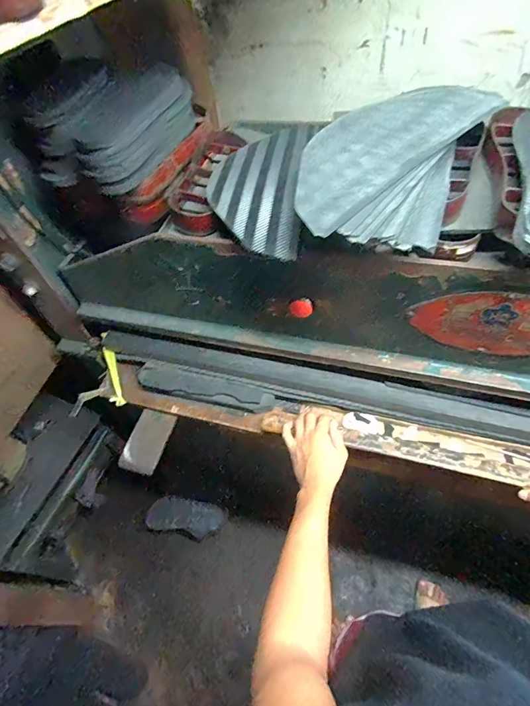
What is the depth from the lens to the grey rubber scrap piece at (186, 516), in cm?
146.3
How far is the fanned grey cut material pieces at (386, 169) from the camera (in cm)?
51.0
